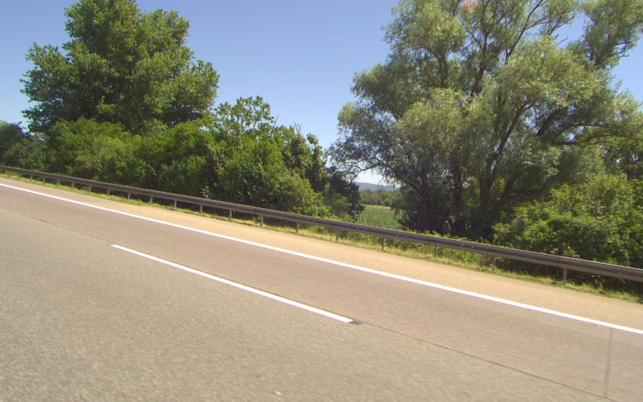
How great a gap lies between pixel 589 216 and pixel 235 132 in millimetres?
19178

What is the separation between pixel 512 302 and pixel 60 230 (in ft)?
33.9

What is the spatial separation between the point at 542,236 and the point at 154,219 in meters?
13.3

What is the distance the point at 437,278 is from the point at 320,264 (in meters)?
2.83

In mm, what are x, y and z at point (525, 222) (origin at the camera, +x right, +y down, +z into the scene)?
(7275, 719, 14168)

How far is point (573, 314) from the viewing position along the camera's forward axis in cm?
740

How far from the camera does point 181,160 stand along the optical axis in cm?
2537

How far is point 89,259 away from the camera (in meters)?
7.28

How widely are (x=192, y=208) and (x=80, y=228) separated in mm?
12243

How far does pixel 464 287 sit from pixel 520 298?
3.82 feet

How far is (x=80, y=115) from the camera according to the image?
42.2 meters

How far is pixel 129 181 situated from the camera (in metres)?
26.8

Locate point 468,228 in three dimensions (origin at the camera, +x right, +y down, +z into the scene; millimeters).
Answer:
(9423, 1683, 25742)

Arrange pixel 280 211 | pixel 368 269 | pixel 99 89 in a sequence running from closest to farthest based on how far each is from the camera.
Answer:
pixel 368 269
pixel 280 211
pixel 99 89

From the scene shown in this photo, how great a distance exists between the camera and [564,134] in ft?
77.8

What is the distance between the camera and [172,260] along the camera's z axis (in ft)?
26.6

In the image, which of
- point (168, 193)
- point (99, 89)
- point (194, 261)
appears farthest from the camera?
point (99, 89)

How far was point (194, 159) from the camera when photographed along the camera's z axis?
76.8 ft

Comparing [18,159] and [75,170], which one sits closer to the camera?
[75,170]

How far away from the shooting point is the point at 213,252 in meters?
9.53

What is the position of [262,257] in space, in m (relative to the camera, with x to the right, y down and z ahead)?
(-1.36, 1.26, 9.67)

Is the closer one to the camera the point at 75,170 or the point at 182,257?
the point at 182,257
